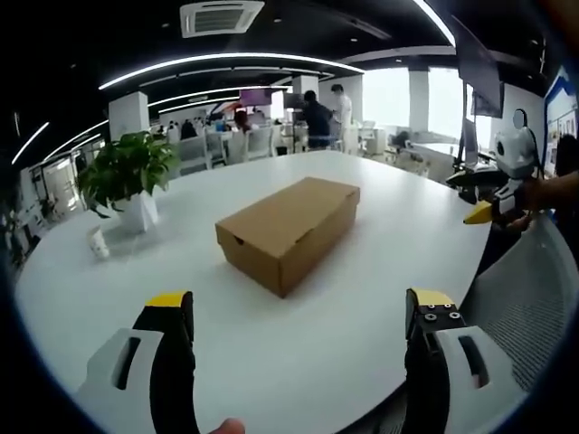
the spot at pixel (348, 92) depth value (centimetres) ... 531
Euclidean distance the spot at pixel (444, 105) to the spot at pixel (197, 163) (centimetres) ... 527
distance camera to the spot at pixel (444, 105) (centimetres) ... 307
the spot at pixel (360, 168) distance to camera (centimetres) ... 91
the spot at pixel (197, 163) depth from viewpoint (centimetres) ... 222
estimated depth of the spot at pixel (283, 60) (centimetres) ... 429
